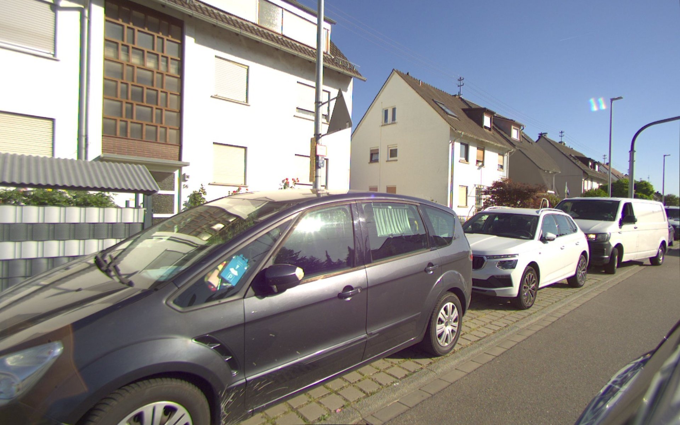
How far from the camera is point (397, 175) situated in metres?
24.1

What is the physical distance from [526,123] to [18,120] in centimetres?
3211

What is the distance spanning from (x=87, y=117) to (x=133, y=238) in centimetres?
827

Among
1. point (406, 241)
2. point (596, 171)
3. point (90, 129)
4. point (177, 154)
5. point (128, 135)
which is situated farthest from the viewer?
point (596, 171)

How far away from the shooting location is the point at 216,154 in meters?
11.6

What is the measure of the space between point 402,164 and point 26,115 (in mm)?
19457

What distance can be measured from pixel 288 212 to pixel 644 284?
8579 mm

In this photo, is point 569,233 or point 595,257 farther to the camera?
point 595,257

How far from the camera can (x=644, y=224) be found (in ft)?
31.6

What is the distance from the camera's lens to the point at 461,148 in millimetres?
21908

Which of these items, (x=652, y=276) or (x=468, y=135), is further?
(x=468, y=135)

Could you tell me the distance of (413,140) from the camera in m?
23.1

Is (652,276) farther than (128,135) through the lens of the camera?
No

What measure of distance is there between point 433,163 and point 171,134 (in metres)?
15.9

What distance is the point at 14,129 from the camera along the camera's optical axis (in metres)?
8.35

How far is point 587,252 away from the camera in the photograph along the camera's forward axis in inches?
286

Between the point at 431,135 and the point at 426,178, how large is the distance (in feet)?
8.47

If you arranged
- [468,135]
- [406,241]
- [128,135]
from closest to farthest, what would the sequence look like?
[406,241] < [128,135] < [468,135]

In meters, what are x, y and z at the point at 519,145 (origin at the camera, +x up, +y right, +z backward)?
(4.65, 13.97, -26.73)

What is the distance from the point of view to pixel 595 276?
8.16 meters

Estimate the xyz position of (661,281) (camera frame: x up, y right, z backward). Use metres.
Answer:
(-1.55, 7.19, -7.76)

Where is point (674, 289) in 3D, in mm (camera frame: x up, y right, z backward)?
(-1543, 6733, -6979)

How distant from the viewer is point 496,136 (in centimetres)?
2518
